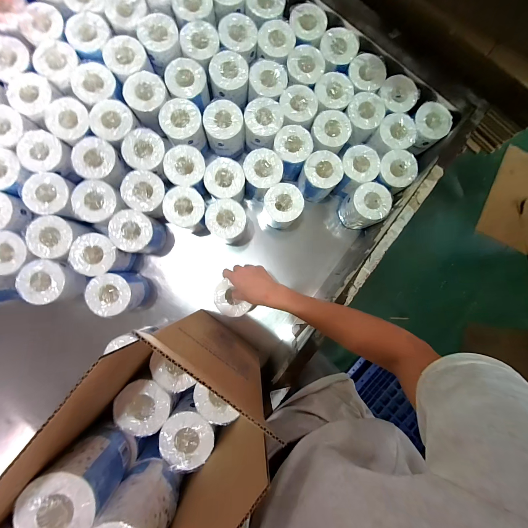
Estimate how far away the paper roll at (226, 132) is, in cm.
62.0
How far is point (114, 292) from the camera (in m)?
0.535
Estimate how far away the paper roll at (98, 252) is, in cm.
58.7
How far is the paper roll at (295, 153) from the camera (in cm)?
62.8
